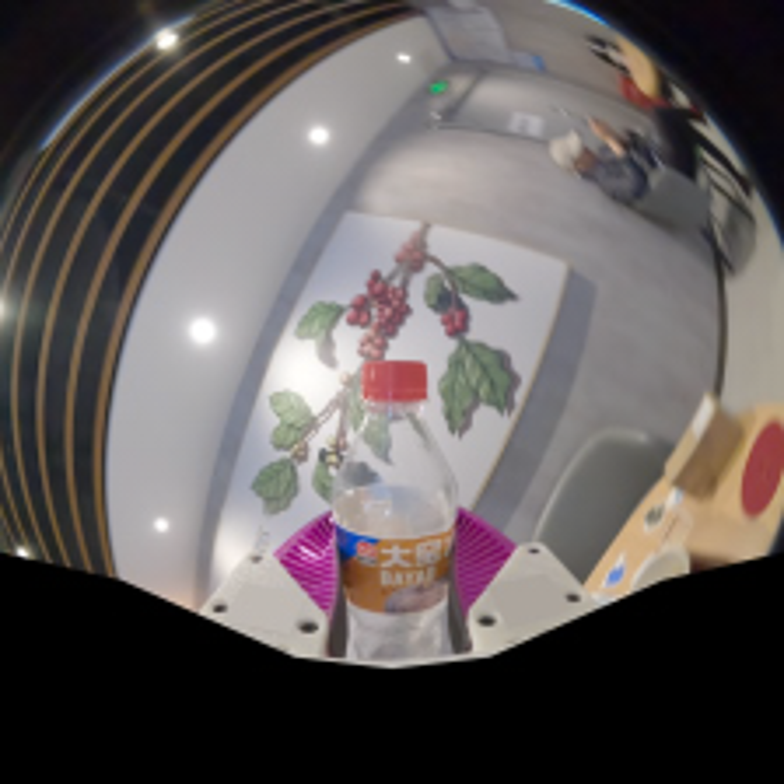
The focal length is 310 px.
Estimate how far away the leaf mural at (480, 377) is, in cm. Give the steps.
Actual size ≈ 26.3 cm
Edges: (442, 394), (504, 368)
Size in pixels = √((504 − 442)² + (394 − 368)²) = 67 px
Depth = focal length × actual size / size in pixels = 310 × 26.3 / 67 = 121.7 cm
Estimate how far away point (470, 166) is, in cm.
133.8
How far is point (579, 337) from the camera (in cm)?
105.4
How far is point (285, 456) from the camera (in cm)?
145.9
